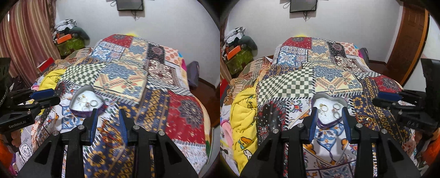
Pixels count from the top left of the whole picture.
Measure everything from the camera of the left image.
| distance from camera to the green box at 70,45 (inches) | 51.1 |
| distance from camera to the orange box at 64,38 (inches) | 45.7 |
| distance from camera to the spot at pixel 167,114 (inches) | 7.2 |
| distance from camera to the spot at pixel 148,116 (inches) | 7.9 |
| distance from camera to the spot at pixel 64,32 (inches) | 44.8 |
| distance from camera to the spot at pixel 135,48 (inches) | 22.2 |
